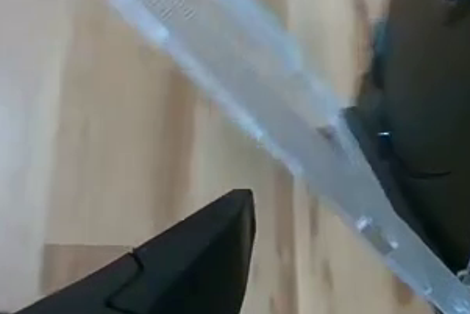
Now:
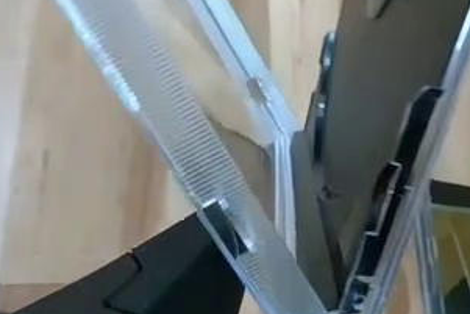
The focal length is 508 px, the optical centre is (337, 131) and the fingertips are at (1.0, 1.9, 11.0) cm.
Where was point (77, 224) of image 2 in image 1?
[113, 193]
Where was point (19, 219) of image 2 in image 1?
[61, 188]
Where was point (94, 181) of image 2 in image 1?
[128, 156]
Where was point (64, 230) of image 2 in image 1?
[102, 199]
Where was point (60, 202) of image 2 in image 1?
[97, 174]
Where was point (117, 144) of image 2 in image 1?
[151, 125]
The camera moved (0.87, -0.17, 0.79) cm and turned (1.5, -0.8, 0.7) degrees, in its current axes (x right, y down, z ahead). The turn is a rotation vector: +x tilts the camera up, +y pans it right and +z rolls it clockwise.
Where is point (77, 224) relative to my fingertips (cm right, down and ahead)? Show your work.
In image 1: (113, 193)
Lens distortion: small
Corrected for the turn = (113, 193) rotated by (-1.5, 0.8, -0.7) degrees = (121, 209)
Shift in x = 121 - 77 = 44 px
Pixels from centre = 121 - 337 = -216 px
Depth = (focal length * move right - pixels from centre * move ahead) / shift = (508 * 0.87 - (-216) * 0.79) / 44 = (441.96 - (-170.64)) / 44 = 612.6 / 44 = 13.9 cm
Right of the camera = (x - centre x) * depth / focal length = (77 - 337) * 13.9 / 508 = -7.1 cm
Down from the camera = (y - centre y) * depth / focal length = (224 - 131) * 13.9 / 508 = 2.5 cm
Offset = (right, down, depth) - fingertips = (-7.1, 2.5, 13.9) - (1.0, 1.9, 11.0) = (-8.1, 0.6, 2.9) cm
Between the fingers? no
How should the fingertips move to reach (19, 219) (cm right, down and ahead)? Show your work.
In image 1: (61, 188)
Lens distortion: small
Corrected for the turn = (61, 188) rotated by (-1.5, 0.8, -0.7) degrees = (70, 204)
Shift in x = 70 - 19 = 51 px
Pixels from centre = 70 - 337 = -267 px
Depth = (focal length * move right - pixels from centre * move ahead) / shift = (508 * 0.87 - (-267) * 0.79) / 51 = (441.96 - (-210.93)) / 51 = 652.89 / 51 = 12.8 cm
Right of the camera = (x - centre x) * depth / focal length = (19 - 337) * 12.8 / 508 = -8.0 cm
Down from the camera = (y - centre y) * depth / focal length = (219 - 131) * 12.8 / 508 = 2.2 cm
Offset = (right, down, depth) - fingertips = (-8.0, 2.2, 12.8) - (1.0, 1.9, 11.0) = (-9.0, 0.3, 1.8) cm
Between the fingers? no
